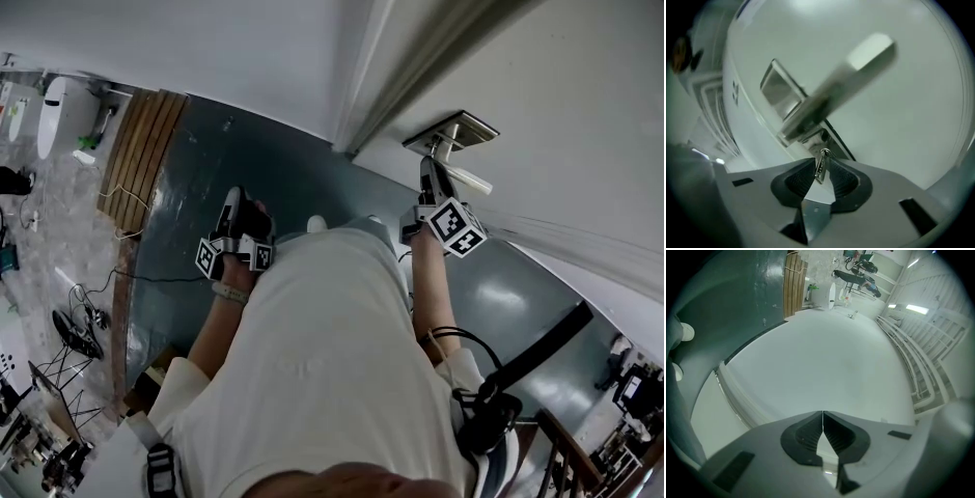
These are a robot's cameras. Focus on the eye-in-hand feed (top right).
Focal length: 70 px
Give me the depth of the surface at (x=873, y=152). (in cm) A rough figure will do.
13 centimetres

Is the surface at (x=835, y=117) in front of the surface at (x=845, y=181), as seen from the camera?
No

How much distance lies between the surface at (x=845, y=181) and the surface at (x=866, y=178), point to point? (in cm) A rough figure will do.
3 centimetres

At what distance from the camera does the surface at (x=822, y=70) appear? (in cm) A rough figure will do.
10 centimetres

Which one is more distant from the lens: the surface at (x=876, y=104) or the surface at (x=866, y=178)?
The surface at (x=876, y=104)

Based on this photo, what's the distance between the surface at (x=876, y=104) and the surface at (x=873, y=152)? (in cm) A rough figure will do.
10 centimetres

Tell me how far into the scene the surface at (x=883, y=92) sits, measured from the camera. (in cm) A rough figure will do.
9 centimetres

